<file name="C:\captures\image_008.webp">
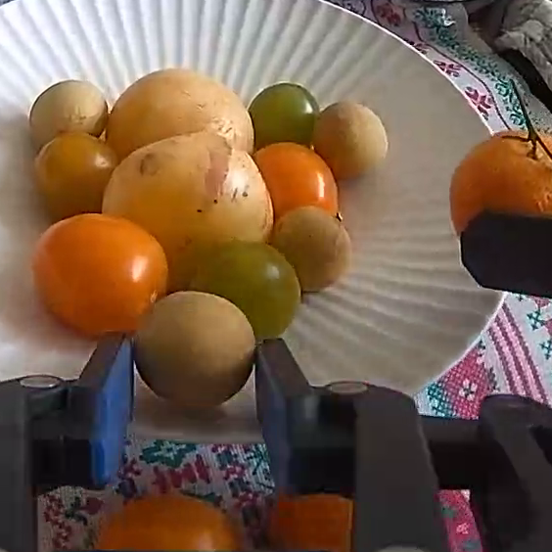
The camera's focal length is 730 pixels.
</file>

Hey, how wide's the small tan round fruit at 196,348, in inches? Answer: 1.0 inches
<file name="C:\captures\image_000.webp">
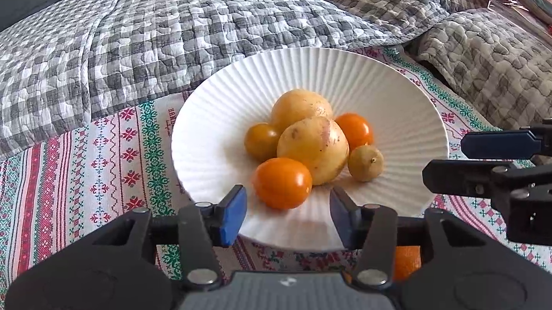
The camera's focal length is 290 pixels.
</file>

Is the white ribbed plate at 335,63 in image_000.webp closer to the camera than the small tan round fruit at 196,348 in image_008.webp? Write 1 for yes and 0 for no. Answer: 0
